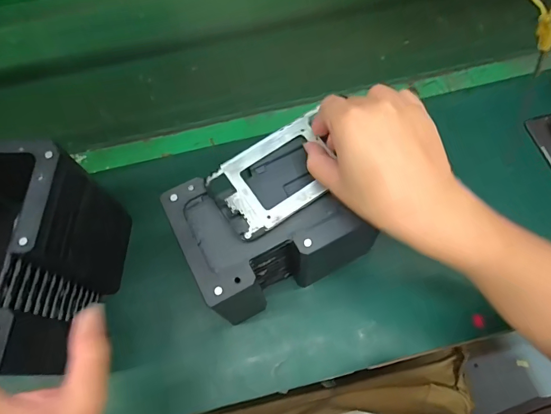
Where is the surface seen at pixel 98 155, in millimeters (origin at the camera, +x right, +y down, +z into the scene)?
(-242, -70, 512)

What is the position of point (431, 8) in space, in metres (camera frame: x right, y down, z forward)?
(0.269, -0.342, 0.648)

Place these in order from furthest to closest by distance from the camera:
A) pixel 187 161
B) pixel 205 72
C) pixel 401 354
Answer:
pixel 205 72 → pixel 187 161 → pixel 401 354

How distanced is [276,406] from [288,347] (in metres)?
0.20

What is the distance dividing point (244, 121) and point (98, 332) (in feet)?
1.17

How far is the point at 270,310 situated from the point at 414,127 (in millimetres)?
247

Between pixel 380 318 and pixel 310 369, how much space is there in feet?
0.31

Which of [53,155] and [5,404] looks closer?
[5,404]

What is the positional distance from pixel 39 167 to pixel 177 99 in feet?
0.91

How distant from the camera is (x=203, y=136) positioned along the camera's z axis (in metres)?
0.52

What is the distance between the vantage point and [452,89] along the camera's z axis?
1.746 feet

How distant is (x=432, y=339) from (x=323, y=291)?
125 mm

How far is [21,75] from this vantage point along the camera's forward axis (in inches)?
24.55

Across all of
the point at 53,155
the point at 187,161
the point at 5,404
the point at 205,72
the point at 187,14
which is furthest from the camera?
the point at 187,14

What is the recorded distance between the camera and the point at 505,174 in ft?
1.63

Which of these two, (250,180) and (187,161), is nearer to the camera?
(250,180)

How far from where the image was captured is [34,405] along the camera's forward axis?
0.733 feet

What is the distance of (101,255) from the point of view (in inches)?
15.55

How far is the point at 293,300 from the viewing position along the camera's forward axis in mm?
415

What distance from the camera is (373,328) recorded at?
0.40 meters

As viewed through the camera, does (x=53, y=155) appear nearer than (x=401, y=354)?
Yes

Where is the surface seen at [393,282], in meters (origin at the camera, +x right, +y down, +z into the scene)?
(0.134, 0.086, 0.424)

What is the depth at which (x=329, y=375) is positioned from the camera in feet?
1.27
